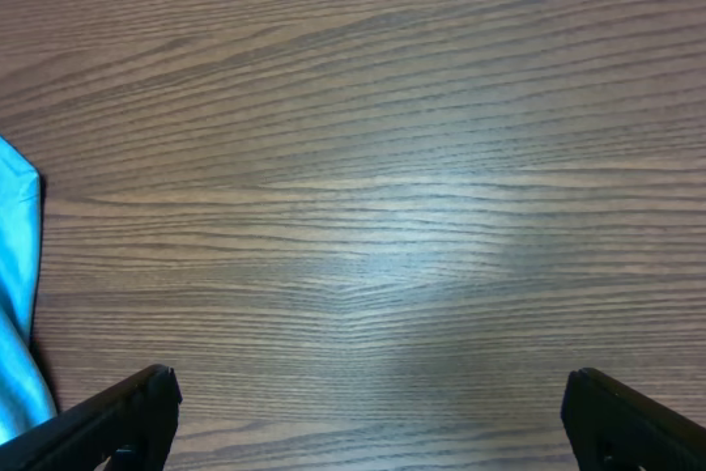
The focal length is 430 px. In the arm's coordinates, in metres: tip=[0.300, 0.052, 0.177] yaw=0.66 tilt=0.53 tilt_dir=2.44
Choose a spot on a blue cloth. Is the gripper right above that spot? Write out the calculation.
Blue cloth: pixel (3, 399)
Where the gripper would land: (405, 312)
Gap right in the image: about -0.288 m
Gap up in the image: about -0.065 m
Image right, in the arm's axes = (cos(yaw), sin(yaw)) = (cos(0.66), sin(0.66)) = (0.790, 0.613)
Image up, in the arm's axes = (-sin(yaw), cos(yaw)) = (-0.613, 0.790)
Move = gap right * image right + gap up * image up = -0.288 * (0.790, 0.613) + (-0.065) * (-0.613, 0.790) = (-0.188, -0.228) m
Target = tip + move = (0.300, 0.052) + (-0.188, -0.228) = (0.112, -0.176) m
Length of the move = sqrt((-0.188)^2 + (-0.228)^2) = 0.296 m
Lined up (within 0.02 m)? 0.296 >= 0.02, so no
